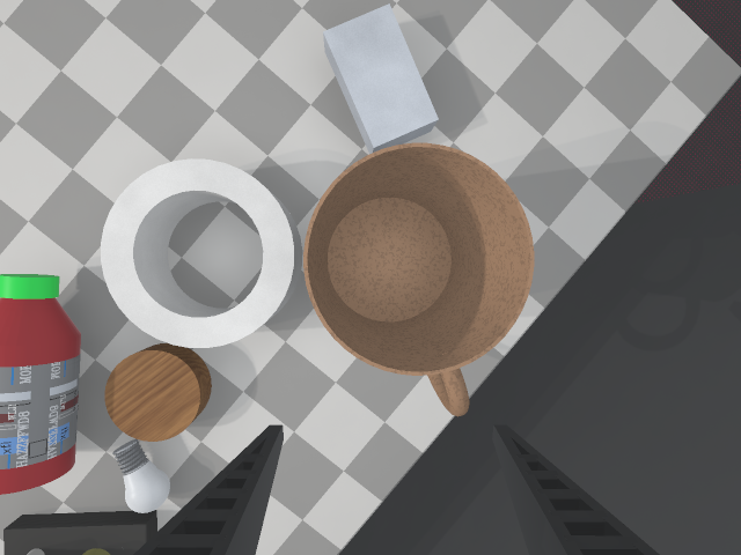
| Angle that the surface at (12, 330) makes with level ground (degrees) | 36 |
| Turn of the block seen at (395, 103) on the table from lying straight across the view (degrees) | 66 |
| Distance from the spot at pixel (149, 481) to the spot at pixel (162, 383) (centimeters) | 7 |
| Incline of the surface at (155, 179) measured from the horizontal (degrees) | 0 |
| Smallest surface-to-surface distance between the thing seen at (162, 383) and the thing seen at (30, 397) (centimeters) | 2 |
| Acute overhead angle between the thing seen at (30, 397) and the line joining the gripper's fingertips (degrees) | 85 |
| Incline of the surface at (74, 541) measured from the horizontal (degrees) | 0 |
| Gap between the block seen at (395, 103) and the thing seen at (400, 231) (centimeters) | 3 |
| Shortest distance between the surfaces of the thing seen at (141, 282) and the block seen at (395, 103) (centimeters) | 7 |
